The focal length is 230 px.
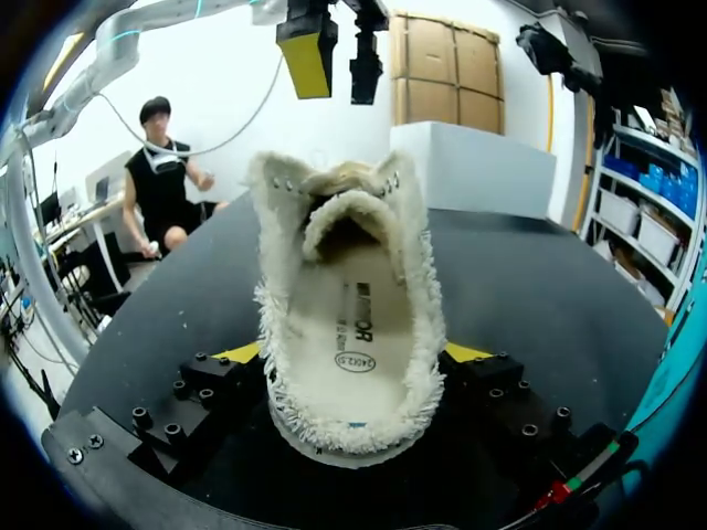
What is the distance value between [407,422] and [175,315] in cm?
17.9

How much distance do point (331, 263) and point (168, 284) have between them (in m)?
0.18

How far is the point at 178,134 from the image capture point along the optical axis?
1.24m

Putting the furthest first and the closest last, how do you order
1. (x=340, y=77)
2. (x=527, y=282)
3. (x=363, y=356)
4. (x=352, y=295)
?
(x=340, y=77) > (x=527, y=282) > (x=352, y=295) > (x=363, y=356)

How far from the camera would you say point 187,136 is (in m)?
1.26

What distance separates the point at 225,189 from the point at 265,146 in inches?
17.75

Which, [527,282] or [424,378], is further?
[527,282]

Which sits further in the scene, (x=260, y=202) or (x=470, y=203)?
(x=470, y=203)

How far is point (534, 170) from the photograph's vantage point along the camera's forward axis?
1.024ft

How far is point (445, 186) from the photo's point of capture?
13.41 inches

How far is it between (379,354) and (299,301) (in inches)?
1.87

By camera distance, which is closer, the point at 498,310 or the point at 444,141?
the point at 498,310

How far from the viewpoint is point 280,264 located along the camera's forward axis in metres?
0.10

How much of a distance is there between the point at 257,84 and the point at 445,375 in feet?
5.81

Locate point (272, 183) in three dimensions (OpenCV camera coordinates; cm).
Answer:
(-4.3, -4.2, 11.5)

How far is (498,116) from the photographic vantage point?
3.776 feet

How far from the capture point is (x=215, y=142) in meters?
1.32

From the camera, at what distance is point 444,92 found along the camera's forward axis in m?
1.10

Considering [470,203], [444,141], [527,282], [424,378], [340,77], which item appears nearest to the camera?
[424,378]

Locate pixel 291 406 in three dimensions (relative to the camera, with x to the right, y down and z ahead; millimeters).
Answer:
(-21, 50, 68)

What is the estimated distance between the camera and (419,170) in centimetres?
37.8

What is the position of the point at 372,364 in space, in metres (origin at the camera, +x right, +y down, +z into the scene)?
(0.008, 0.043, 0.092)

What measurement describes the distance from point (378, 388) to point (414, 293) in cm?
4.1
